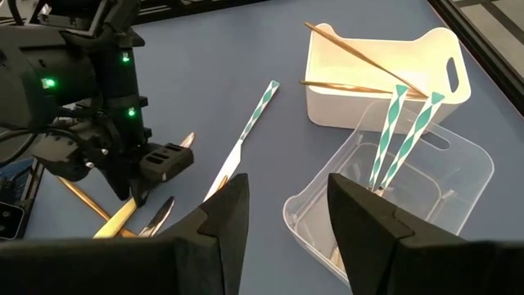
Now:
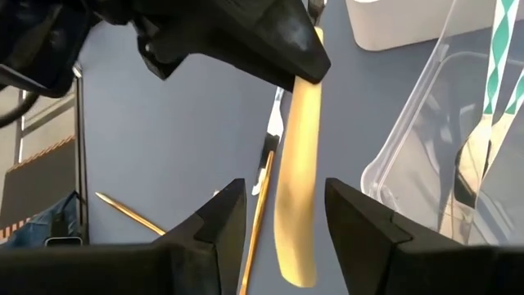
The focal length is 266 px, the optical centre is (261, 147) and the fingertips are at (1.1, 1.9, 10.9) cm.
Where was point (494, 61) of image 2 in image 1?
[379, 151]
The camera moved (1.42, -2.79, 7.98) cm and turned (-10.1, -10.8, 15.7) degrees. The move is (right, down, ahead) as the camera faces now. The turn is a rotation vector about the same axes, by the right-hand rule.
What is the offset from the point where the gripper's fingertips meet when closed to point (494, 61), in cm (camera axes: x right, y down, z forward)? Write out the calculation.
Same point in image 1: (379, 151)
Lens distortion: small
Without the rotation = (379, 151) rotated by (10.1, 10.8, -15.7) degrees = (438, 58)
Parallax in x = 438 - 494 = -56 px
Pixels from centre = 438 - 261 = 177 px
Depth = (focal length × move right - pixels from centre × move ahead) / parallax = (266 × 1.42 - 177 × 7.98) / (-56) = (377.72 - 1412.46) / (-56) = -1034.74 / (-56) = 18.5 cm
Right of the camera ≈ 16.4 cm
Down from the camera ≈ -6.1 cm
From the fingertips = (right, down, depth) - fingertips = (16.4, -6.1, 18.5) - (1.1, 1.9, 10.9) = (15.3, -8.0, 7.6) cm
Between the fingers? no
